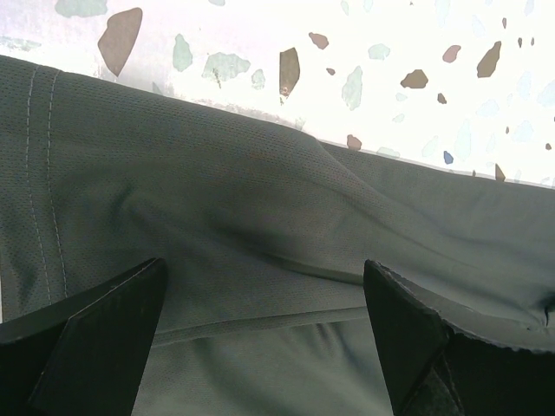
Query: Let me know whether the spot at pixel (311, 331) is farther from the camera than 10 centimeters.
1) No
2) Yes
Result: 2)
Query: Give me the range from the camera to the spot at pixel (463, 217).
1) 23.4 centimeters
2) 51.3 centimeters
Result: 1)
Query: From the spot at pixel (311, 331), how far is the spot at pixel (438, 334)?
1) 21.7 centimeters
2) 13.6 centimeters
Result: 2)
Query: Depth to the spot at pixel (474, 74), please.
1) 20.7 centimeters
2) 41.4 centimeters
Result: 1)
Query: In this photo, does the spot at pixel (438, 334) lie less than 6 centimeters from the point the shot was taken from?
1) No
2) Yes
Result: 1)
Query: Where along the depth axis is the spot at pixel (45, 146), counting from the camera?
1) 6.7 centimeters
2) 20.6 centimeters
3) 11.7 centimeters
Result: 3)
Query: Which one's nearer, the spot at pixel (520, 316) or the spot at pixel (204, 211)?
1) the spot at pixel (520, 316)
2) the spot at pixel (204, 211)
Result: 2)
